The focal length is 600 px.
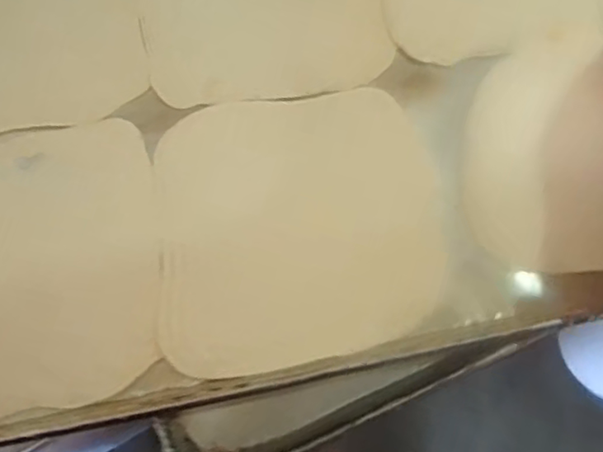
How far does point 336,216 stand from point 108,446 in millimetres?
370

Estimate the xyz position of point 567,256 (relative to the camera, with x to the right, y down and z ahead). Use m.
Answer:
(0.180, 0.020, 0.417)

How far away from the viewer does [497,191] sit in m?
0.433

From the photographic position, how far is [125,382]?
384 millimetres

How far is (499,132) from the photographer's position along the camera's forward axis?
1.468ft

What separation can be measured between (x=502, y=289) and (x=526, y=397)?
1.065 metres

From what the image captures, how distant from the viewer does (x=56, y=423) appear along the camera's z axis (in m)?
0.361

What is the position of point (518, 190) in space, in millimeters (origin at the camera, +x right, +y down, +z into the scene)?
(154, -26, 431)

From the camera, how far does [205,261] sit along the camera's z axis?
0.403 m

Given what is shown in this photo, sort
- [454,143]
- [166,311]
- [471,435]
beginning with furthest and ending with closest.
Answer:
[471,435], [454,143], [166,311]

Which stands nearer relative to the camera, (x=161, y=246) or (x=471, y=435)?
(x=161, y=246)

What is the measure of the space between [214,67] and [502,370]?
1.156 meters

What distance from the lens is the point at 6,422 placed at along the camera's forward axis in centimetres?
36.5

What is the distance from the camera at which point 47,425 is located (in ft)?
1.182

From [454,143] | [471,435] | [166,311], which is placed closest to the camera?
[166,311]

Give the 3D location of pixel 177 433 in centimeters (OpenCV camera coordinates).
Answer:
(-8.2, 13.5, 40.1)

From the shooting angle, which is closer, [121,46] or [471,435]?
[121,46]

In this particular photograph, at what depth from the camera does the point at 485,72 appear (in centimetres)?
46.0

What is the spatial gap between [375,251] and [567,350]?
3.559 ft

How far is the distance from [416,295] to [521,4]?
0.253 meters

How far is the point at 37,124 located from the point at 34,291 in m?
0.121

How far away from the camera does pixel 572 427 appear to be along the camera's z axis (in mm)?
1321

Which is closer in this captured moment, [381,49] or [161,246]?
[161,246]
